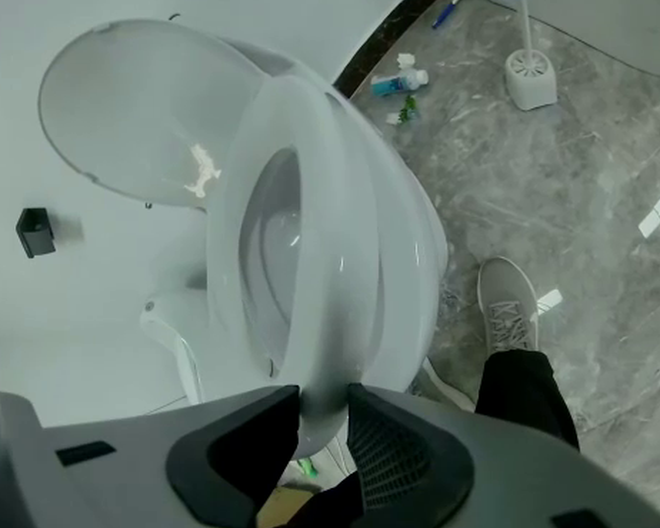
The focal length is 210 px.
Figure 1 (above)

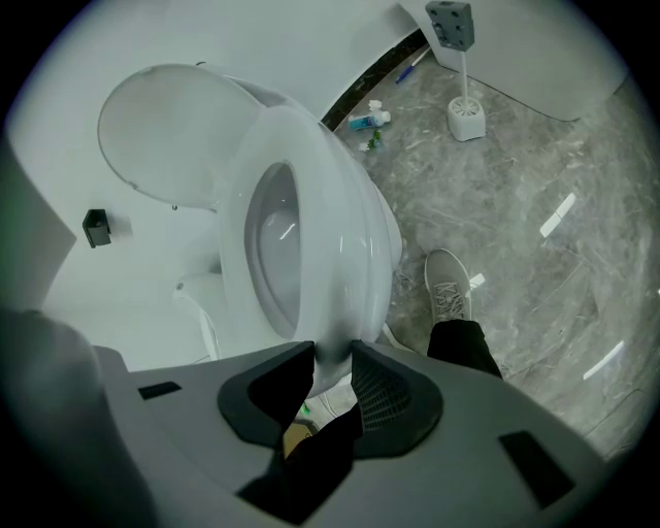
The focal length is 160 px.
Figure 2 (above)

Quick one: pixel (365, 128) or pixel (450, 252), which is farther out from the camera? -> pixel (365, 128)
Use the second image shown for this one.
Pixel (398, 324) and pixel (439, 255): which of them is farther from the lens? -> pixel (398, 324)
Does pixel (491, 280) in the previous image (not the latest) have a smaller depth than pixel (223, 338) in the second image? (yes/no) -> Yes
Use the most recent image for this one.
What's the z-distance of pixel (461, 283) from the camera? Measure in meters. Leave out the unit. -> 0.293
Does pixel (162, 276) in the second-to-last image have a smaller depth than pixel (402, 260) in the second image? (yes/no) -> No
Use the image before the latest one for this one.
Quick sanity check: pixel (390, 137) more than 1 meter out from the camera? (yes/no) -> No
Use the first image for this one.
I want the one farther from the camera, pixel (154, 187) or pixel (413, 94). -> pixel (413, 94)
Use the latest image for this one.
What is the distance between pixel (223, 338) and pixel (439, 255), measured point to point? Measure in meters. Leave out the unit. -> 1.057
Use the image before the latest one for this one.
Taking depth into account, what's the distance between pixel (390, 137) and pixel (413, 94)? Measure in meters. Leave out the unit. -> 0.148
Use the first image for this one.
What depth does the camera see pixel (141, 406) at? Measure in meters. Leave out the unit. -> 0.958
